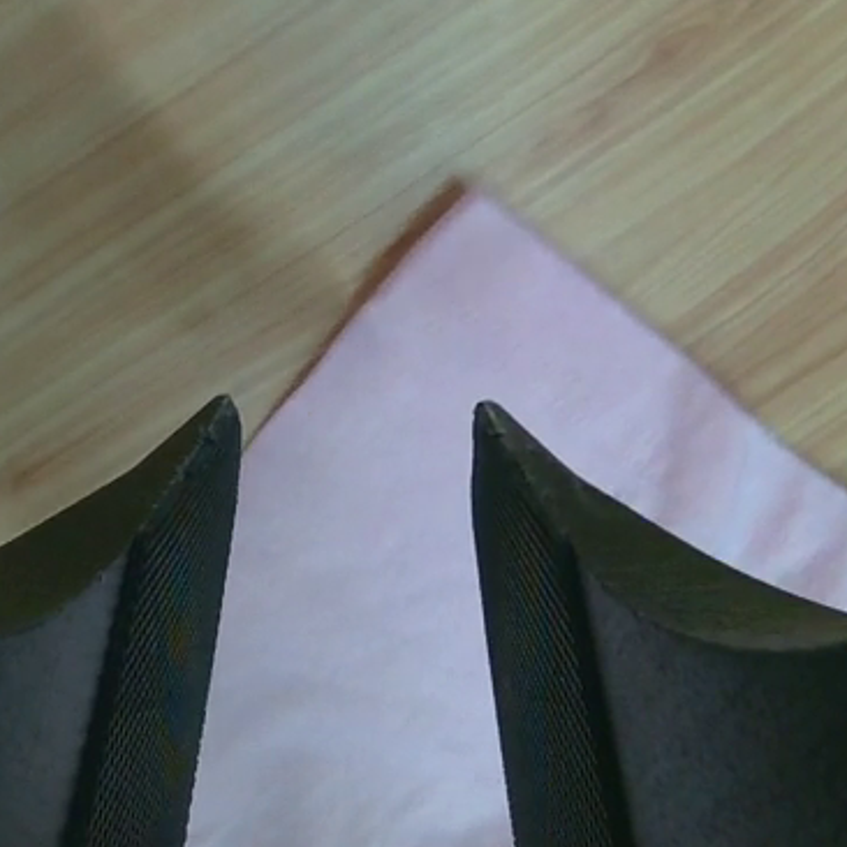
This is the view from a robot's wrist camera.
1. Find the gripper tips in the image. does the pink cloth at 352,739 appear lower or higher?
lower
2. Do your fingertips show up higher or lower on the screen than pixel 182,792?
higher
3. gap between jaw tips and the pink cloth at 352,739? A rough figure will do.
4 in
